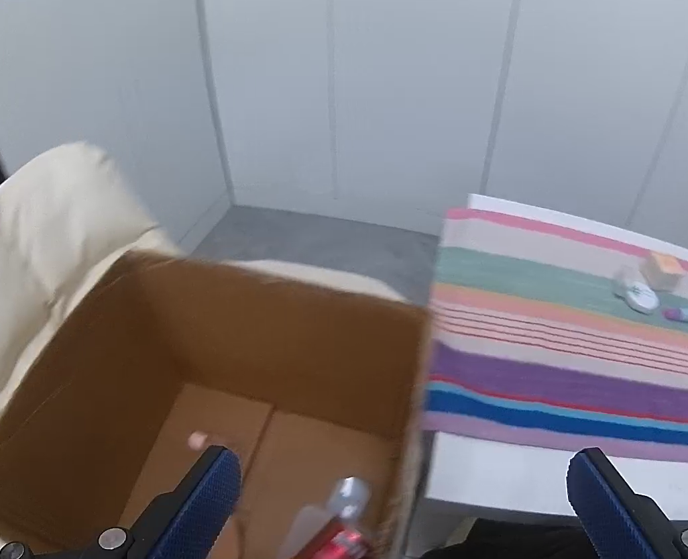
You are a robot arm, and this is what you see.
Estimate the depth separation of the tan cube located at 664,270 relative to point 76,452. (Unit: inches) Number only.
7.7
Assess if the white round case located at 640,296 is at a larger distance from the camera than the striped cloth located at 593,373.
Yes.
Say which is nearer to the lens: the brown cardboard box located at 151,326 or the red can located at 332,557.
red can
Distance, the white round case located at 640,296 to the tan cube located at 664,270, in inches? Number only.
2.7
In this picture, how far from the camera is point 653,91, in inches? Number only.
29.8
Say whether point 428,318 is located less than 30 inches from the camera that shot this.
Yes.
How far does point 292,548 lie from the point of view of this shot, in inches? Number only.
12.7
